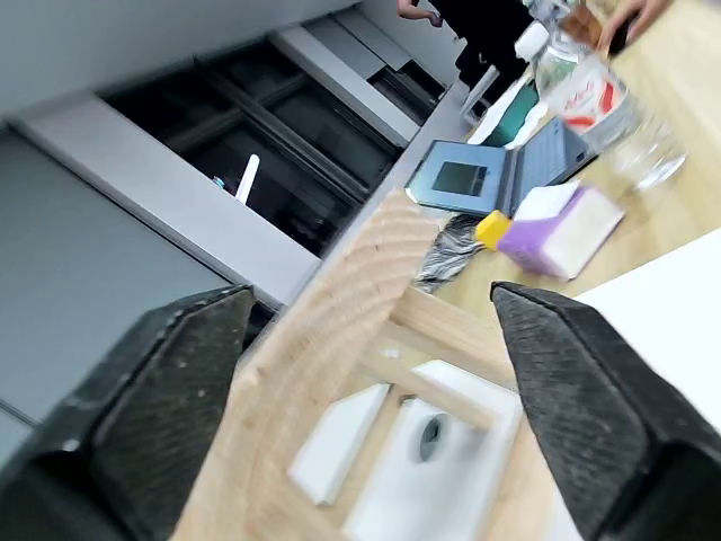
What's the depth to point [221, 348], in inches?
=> 3.2 in.
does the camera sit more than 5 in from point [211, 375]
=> No.
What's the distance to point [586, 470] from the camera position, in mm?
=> 62 mm.
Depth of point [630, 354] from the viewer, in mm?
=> 60 mm.
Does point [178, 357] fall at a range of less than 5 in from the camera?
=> Yes.
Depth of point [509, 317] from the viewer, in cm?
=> 9.1 cm.
